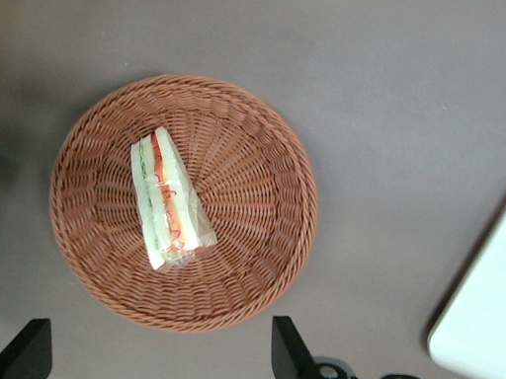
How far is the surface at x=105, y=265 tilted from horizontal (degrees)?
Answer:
60
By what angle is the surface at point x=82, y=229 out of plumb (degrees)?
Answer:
29
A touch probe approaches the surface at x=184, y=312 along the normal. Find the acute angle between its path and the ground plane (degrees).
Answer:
34
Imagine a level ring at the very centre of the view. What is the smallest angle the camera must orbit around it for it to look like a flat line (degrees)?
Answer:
75
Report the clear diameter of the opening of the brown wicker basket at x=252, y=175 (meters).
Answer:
0.273
